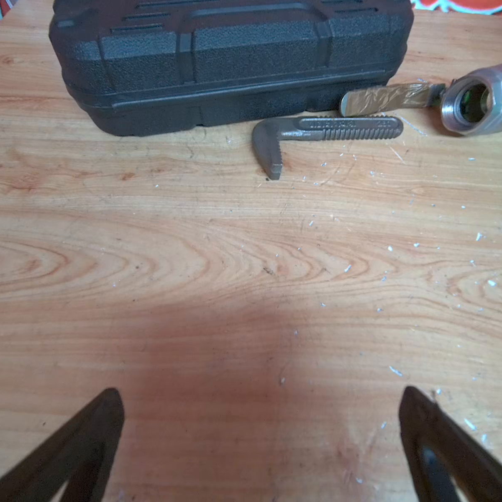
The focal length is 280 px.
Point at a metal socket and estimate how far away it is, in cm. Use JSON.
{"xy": [488, 100], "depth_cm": 20.8}
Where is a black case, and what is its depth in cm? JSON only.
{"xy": [170, 65], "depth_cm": 17.5}
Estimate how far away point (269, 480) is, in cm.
12.7
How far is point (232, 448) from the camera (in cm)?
13.2
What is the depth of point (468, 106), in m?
0.217
